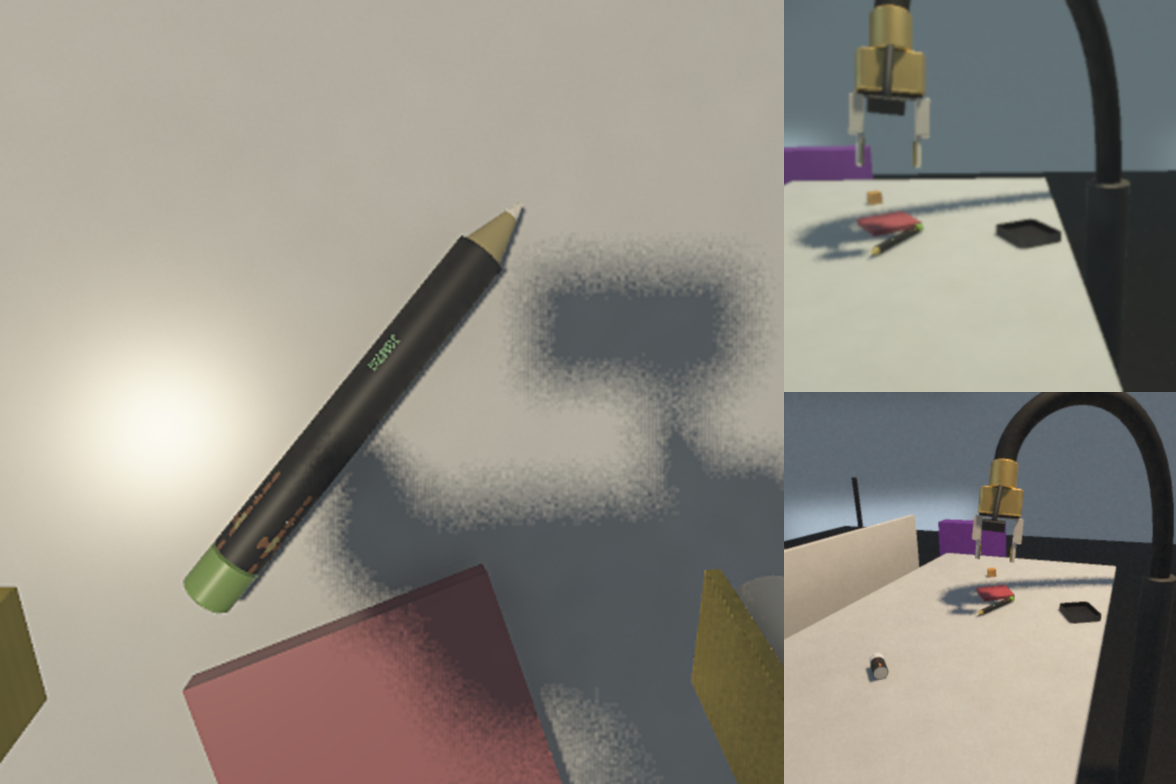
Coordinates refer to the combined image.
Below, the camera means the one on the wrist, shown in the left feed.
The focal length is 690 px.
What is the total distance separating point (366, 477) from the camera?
0.636ft

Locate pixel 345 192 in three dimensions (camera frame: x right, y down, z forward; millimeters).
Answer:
(-12, -55, 193)

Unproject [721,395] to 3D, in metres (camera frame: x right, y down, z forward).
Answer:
(0.098, 0.001, 0.195)

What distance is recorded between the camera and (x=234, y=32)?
19.2 centimetres

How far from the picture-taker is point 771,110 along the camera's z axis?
0.194m

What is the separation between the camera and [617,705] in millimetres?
196

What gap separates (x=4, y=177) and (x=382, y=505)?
13.0cm

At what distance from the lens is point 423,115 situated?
0.193 meters

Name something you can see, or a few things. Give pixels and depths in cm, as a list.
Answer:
- tile (388, 738): 18.5 cm
- marker (349, 417): 17.9 cm

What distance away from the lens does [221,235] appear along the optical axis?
192 mm

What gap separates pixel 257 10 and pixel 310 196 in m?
0.052

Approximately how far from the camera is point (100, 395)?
0.632 ft

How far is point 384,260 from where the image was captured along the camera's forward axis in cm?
19.3

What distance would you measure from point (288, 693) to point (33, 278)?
0.417ft

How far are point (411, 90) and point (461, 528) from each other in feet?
0.405
